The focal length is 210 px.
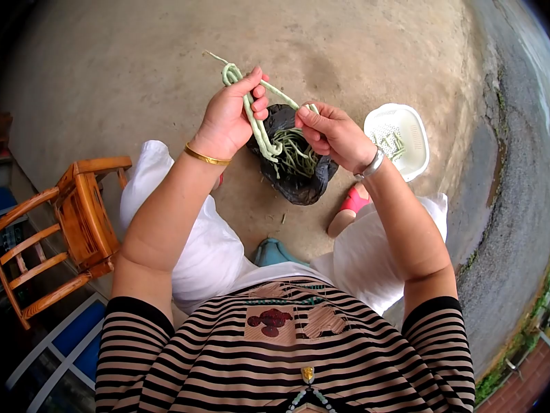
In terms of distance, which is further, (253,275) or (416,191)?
(416,191)

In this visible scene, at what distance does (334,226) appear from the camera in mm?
705

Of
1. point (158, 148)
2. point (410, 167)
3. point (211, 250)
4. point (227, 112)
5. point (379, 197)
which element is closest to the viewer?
point (227, 112)

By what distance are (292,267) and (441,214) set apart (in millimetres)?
312

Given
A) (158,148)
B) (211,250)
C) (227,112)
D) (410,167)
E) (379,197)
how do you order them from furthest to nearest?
(410,167) > (211,250) > (158,148) > (379,197) > (227,112)

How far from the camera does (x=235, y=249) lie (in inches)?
17.40

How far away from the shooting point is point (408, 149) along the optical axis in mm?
670

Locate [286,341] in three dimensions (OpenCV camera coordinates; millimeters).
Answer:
(13, 156, 209)

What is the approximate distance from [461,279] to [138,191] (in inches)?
65.87

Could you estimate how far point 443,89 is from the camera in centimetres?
63.1

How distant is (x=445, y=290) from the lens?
0.692 ft

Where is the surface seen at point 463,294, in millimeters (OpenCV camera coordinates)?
(1339, 615, 946)

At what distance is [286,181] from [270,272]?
1.096ft

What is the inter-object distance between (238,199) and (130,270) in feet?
1.761

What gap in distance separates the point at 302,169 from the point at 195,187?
0.479 meters

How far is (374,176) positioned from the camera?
0.846 feet

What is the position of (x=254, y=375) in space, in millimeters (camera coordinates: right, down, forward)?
(-21, 166, 159)

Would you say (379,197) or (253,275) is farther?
(253,275)

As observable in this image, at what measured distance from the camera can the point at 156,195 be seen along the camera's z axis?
0.801ft

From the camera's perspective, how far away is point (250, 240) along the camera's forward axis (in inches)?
30.94

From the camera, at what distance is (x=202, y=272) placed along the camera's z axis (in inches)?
14.04

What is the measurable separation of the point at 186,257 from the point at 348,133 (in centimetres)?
31.3

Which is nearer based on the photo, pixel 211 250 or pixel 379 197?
pixel 379 197
